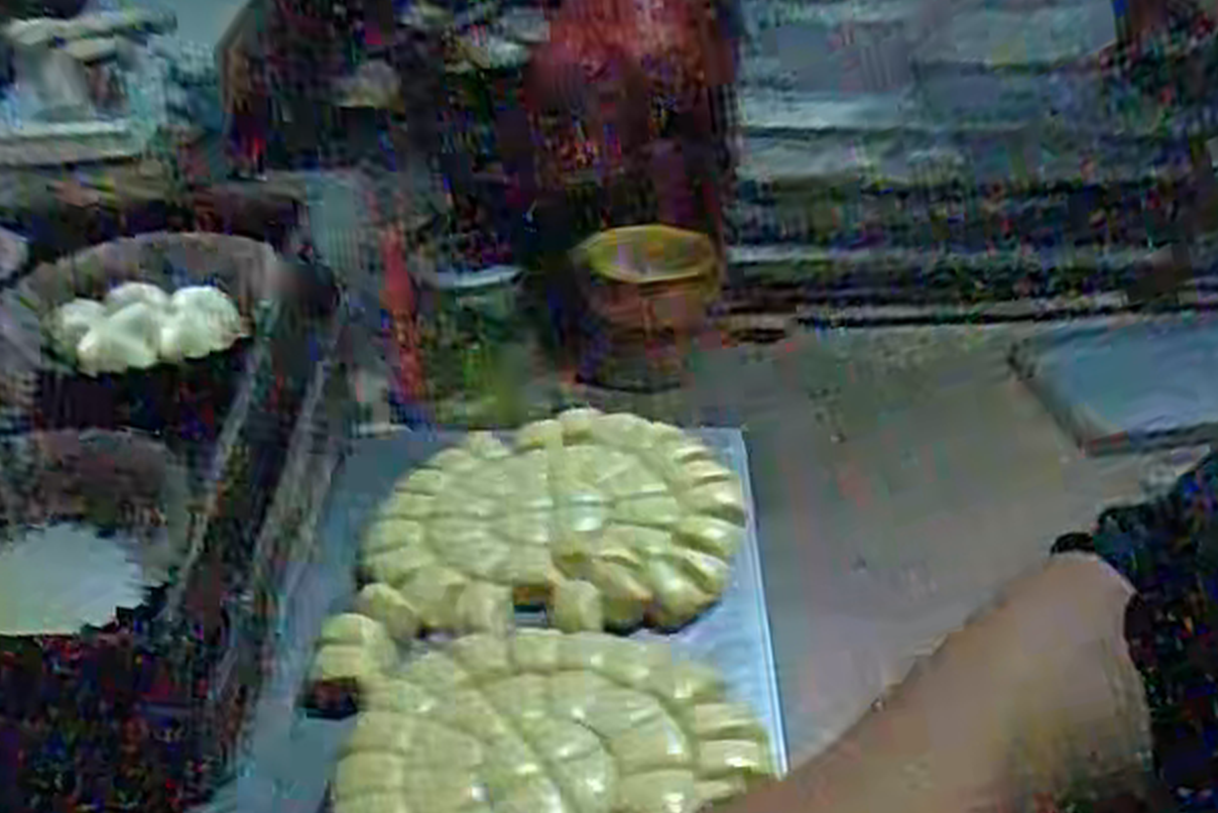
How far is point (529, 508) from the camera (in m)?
0.873
